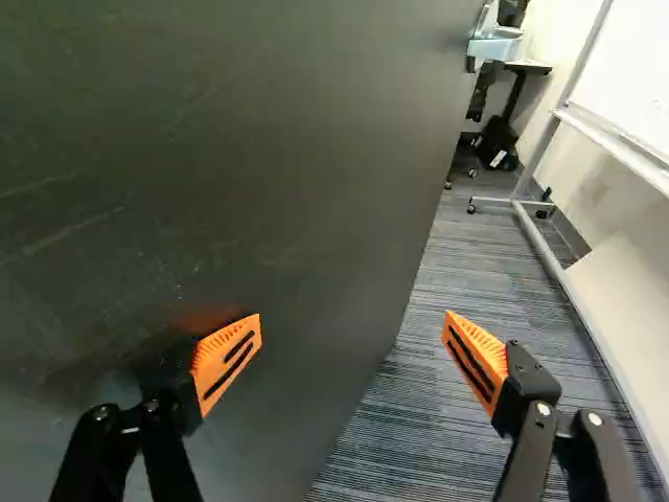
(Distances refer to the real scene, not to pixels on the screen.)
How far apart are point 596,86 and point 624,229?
663 millimetres

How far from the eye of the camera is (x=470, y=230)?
164.0 cm

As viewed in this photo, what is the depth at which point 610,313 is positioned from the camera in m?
1.024

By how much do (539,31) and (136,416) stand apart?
330.9 cm

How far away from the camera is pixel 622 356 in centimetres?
93.7

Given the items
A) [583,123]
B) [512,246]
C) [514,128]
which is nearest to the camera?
[583,123]

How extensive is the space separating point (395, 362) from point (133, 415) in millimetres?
1042

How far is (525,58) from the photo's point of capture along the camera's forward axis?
7.127ft

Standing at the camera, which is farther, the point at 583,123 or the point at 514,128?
the point at 514,128

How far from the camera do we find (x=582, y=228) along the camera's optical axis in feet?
4.653

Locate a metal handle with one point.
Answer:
(497, 47)

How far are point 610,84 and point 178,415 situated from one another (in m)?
1.712

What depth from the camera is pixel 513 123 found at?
2.344m

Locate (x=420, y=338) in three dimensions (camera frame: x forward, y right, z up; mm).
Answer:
(1109, 346, -342)

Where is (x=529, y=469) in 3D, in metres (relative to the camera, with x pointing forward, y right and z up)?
(0.079, 0.062, -0.069)

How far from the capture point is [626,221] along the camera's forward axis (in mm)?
1133

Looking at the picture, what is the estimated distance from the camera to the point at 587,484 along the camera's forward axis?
8.5cm

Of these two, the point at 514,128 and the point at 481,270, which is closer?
the point at 481,270
